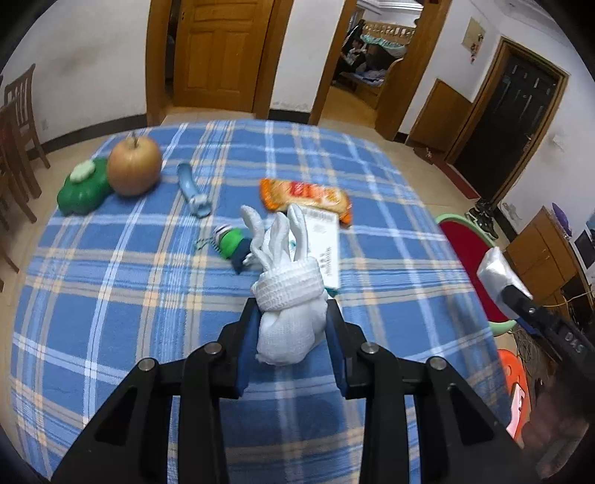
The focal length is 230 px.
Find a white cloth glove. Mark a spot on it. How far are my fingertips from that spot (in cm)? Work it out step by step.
Where the fingertips would meet: pixel (294, 306), depth ≈ 13.1 cm
White cloth glove: pixel (290, 293), depth ≈ 10.7 cm
Ahead = object depth − fingertip depth = 10.7 − 13.1 = -2.4 cm
Right of the fingertips ≈ -0.2 cm
Down from the fingertips ≈ -1.3 cm
Total distance = √(ahead² + right² + down²) = √((-2.4)² + (-0.2)² + (-1.3)²) = 2.7 cm
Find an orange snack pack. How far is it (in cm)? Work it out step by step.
Location: (277, 194)
Edges: (260, 191), (351, 208)
Apparent size = √((351 − 260)² + (208 − 191)²) = 93 px
True size ≈ 10.1 cm
Depth = focal length × true size / apparent size = 230 × 10.1 / 93 = 25.0 cm
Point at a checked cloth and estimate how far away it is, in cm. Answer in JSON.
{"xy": [118, 288], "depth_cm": 14.8}
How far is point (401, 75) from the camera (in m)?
1.623
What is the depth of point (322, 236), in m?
0.205
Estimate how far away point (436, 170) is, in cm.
193.7
